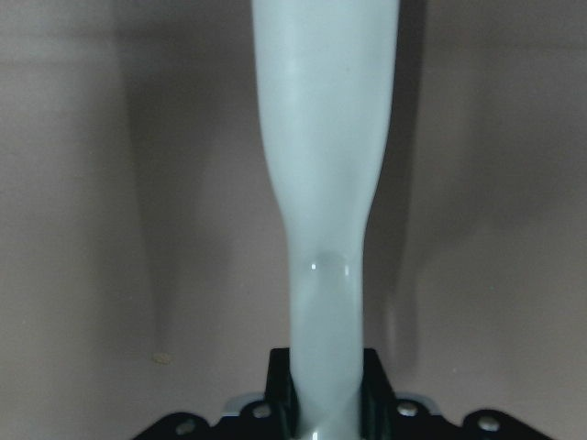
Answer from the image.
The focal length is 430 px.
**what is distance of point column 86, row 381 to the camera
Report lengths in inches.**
Around 9.0 inches

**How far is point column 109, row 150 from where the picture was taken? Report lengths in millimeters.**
Around 182 millimeters

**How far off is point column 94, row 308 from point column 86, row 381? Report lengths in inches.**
Around 1.9 inches

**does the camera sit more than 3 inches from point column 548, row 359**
Yes

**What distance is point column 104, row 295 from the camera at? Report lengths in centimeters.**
Around 20.8 centimeters

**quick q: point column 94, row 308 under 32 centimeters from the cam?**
Yes

